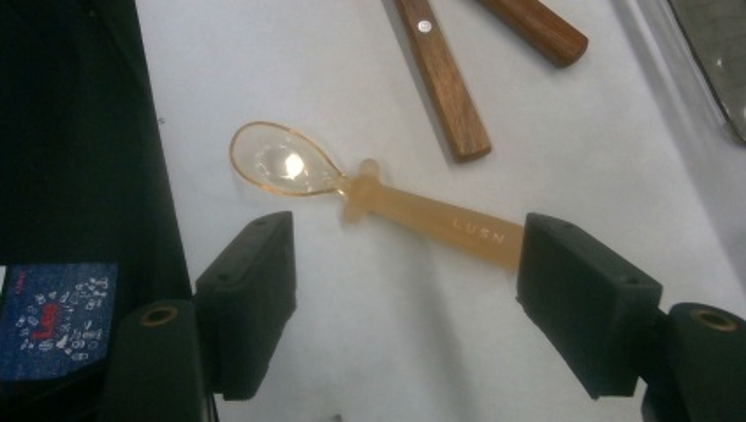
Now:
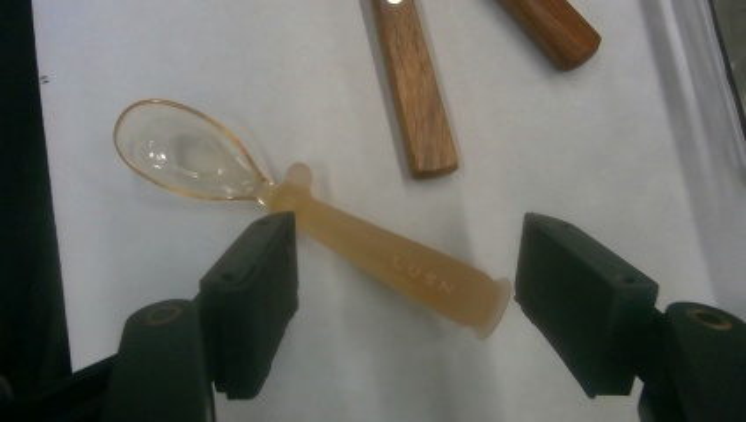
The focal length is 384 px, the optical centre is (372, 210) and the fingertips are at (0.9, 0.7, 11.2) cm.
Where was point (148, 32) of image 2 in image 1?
[238, 75]
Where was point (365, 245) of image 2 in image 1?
[429, 214]
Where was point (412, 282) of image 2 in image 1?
[471, 238]
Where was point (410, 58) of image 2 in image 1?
[444, 71]
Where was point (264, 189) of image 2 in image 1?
[342, 182]
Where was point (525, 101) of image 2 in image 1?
[535, 94]
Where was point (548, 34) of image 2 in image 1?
[547, 41]
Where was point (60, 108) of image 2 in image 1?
[175, 140]
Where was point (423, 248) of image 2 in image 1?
[474, 213]
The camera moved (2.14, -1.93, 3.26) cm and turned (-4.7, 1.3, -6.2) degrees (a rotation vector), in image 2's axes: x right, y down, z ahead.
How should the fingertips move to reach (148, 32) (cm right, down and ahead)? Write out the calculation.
Match in image 1: (238, 75)
Lens distortion: small
Corrected for the turn = (238, 75) rotated by (4.7, -1.3, 6.2) degrees = (241, 22)
Parallax in x = 241 − 148 = 93 px
Pixels from centre = 241 − 372 = -131 px
Depth = (focal length × move right − pixels from centre × move ahead) ÷ parallax = (384 × 2.14 − (-131) × 3.26) ÷ 93 = (821.76 − (-427.06)) ÷ 93 = 1248.82 ÷ 93 = 13.4 cm
Right of the camera = (x − centre x) × depth ÷ focal length = (148 − 372) × 13.4 ÷ 384 = -7.8 cm
Down from the camera = (y − centre y) × depth ÷ focal length = (32 − 210) × 13.4 ÷ 384 = -6.2 cm
From the fingertips = (right, down, depth) − fingertips = (-7.8, -6.2, 13.4) − (0.9, 0.7, 11.2) = (-8.7, -6.9, 2.2) cm
Between the fingers? no
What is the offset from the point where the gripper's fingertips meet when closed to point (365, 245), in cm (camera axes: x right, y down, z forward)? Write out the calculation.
Match in image 1: (429, 214)
Lens distortion: small
Corrected for the turn = (429, 214) rotated by (4.7, -1.3, 6.2) degrees = (421, 188)
Parallax in y = 188 − 245 = -57 px
Pixels from centre = 188 − 210 = -22 px
Depth = (focal length × move down − pixels from centre × move ahead) ÷ parallax = (384 × (-1.93) − (-22) × 3.26) ÷ (-57) = (-741.12 − (-71.72)) ÷ (-57) = -669.4 ÷ (-57) = 11.7 cm
Right of the camera = (x − centre x) × depth ÷ focal length = (365 − 372) × 11.7 ÷ 384 = -0.2 cm
Down from the camera = (y − centre y) × depth ÷ focal length = (245 − 210) × 11.7 ÷ 384 = 1.1 cm
From the fingertips = (right, down, depth) − fingertips = (-0.2, 1.1, 11.7) − (0.9, 0.7, 11.2) = (-1.1, 0.4, 0.5) cm
Between the fingers? yes
